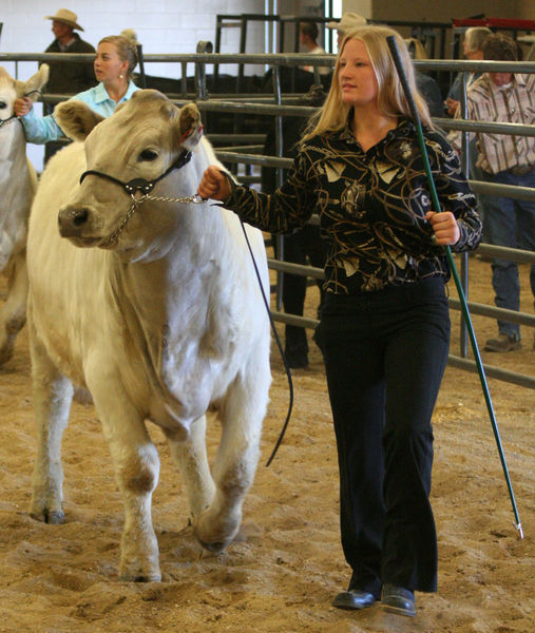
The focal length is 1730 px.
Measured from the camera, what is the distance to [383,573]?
16.0 ft

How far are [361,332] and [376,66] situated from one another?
29.7 inches

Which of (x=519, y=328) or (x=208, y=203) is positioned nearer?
(x=208, y=203)

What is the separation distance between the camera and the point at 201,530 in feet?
19.0

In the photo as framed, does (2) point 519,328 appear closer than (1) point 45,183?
No

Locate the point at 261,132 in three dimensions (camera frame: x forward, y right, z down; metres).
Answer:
(17.25, -0.06, -1.84)

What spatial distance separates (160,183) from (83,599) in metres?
1.34

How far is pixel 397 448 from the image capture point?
185 inches

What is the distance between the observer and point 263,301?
590 centimetres

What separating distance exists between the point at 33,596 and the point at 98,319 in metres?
0.93

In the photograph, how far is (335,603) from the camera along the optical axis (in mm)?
5121

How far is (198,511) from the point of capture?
6423 millimetres

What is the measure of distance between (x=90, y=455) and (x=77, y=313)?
2325 mm

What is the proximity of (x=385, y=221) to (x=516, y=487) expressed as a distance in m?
2.77

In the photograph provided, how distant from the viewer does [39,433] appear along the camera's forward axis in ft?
23.1

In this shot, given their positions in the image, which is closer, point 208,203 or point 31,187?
point 208,203

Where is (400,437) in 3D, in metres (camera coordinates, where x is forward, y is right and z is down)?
(4.69, 0.36, 0.33)

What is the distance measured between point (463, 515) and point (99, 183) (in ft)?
8.32

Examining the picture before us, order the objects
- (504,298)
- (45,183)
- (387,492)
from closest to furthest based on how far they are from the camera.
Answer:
1. (387,492)
2. (45,183)
3. (504,298)

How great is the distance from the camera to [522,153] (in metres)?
11.4

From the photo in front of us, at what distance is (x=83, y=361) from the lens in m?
5.92

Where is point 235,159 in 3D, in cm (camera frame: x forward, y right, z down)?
(1171, -21, -106)

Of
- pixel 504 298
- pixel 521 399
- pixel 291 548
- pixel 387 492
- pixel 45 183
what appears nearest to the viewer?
pixel 387 492
